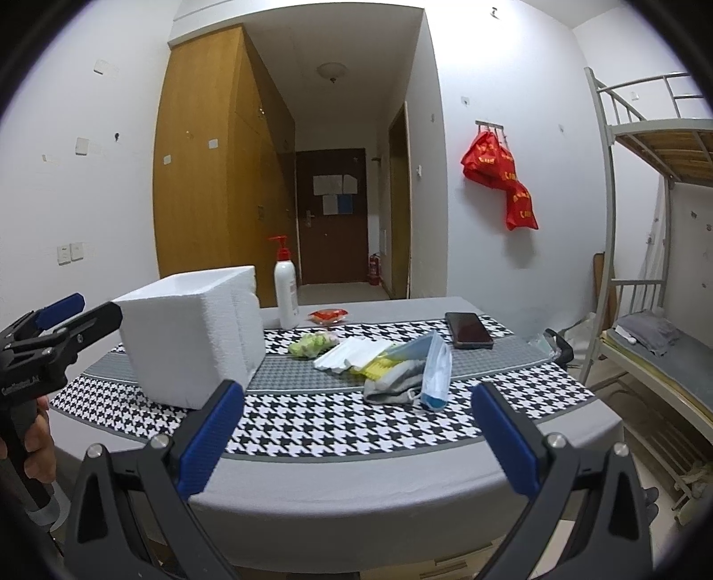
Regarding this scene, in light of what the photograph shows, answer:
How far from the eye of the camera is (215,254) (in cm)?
149.5

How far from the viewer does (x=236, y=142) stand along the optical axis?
4.718 feet

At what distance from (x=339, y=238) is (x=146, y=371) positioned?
385.1 centimetres

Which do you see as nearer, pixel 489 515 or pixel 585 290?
pixel 489 515

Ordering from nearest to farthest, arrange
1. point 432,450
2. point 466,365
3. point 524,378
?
1. point 432,450
2. point 524,378
3. point 466,365

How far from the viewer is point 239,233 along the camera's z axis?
1631 mm

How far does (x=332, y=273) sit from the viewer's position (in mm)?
4140

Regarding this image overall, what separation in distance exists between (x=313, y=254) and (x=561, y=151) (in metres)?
3.472

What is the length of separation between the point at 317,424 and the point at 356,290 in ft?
11.423

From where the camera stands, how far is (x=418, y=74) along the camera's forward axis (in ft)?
4.736

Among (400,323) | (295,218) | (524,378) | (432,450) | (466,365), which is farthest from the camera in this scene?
(295,218)

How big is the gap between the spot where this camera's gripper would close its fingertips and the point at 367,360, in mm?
266

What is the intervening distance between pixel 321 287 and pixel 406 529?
389.5cm

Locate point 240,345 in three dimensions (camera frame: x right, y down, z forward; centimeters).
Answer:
(-16.3, 5.9, 35.7)

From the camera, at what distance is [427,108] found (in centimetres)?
144.3

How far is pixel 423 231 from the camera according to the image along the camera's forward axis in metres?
1.898

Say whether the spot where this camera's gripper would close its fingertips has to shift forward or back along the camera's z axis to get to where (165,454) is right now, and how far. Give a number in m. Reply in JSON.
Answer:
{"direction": "back", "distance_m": 0.073}

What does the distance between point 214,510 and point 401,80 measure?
2.872 metres

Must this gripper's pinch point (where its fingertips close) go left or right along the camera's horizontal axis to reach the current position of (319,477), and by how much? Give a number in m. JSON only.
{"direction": "left", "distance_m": 0.037}

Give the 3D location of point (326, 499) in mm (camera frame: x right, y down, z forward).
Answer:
(-27, 174, 198)

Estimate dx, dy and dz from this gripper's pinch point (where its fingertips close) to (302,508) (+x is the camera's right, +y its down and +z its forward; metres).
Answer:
(-0.049, 0.142, 0.057)

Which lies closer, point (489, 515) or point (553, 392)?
point (489, 515)

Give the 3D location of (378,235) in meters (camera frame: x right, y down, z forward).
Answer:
(0.324, -1.019, 4.020)

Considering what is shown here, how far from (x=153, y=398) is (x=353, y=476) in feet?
1.040

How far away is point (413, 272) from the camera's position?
2.243 m

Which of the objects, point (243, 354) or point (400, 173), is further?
point (400, 173)

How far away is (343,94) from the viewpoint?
2616 mm
